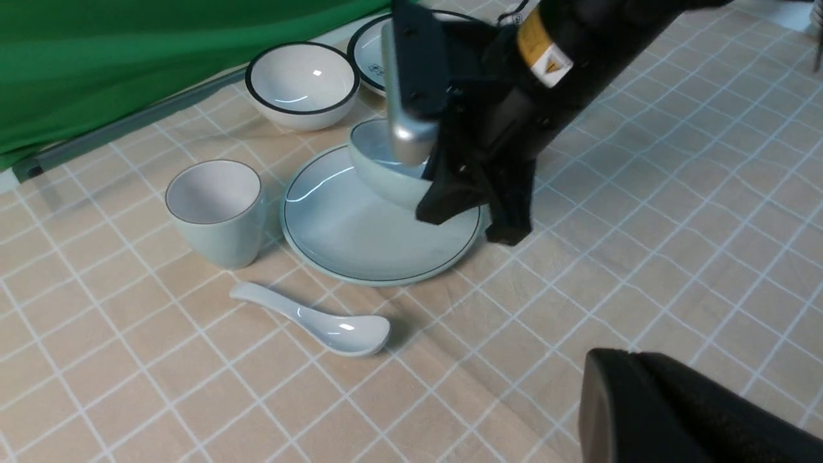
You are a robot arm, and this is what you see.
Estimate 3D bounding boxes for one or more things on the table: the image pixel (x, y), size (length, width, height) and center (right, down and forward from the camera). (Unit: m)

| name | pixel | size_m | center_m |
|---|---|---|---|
| white soup spoon | [359, 335] | [0.131, 0.029, 0.019] | [-0.082, 0.068, 0.451] |
| light blue cup | [218, 206] | [0.071, 0.071, 0.078] | [-0.152, -0.006, 0.475] |

